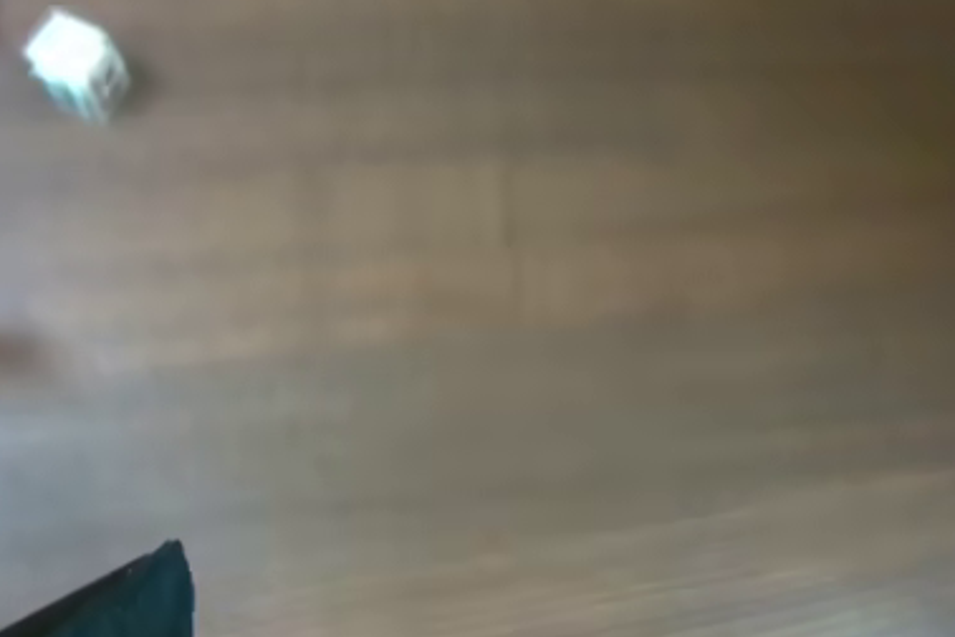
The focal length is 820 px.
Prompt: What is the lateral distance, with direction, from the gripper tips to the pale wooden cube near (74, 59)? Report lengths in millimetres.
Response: 267 mm left

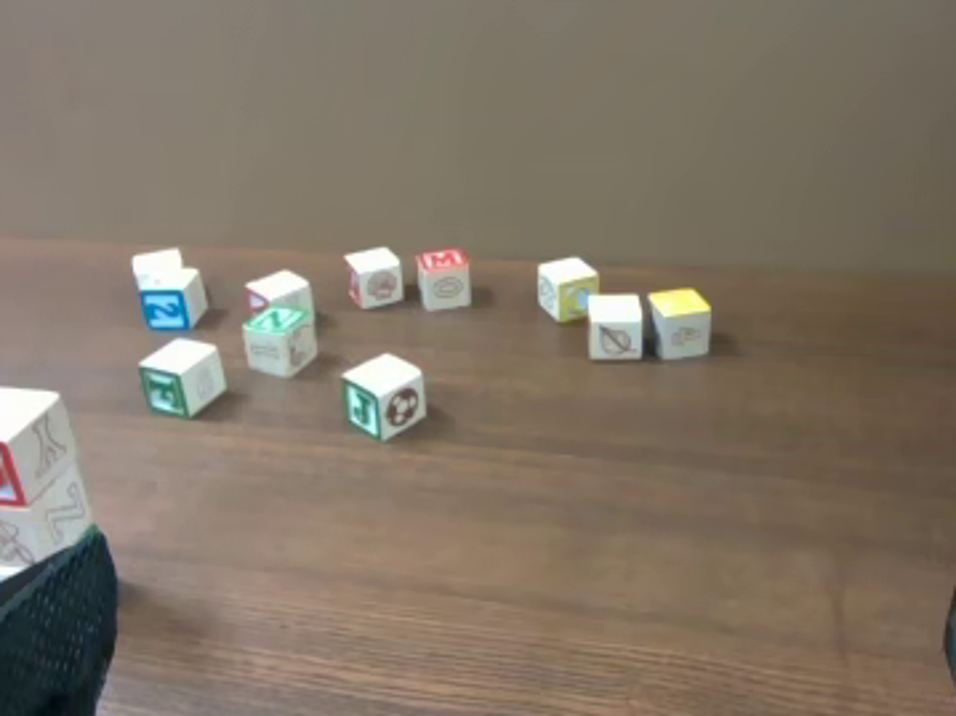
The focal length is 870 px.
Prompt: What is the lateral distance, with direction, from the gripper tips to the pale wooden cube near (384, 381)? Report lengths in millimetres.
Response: 78 mm left

